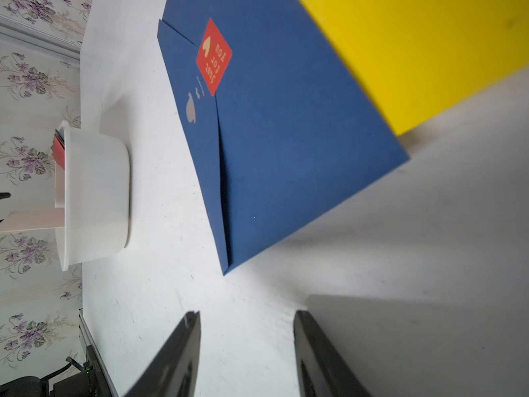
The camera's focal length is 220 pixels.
To point straight at the navy envelope, the robot's hand shifts in its camera picture up.
Moving straight along its axis, the tool tip reaches the level of the navy envelope after 2.9 centimeters.
The lateral shift required before the jaws line up with the navy envelope is 1.9 centimeters to the right.
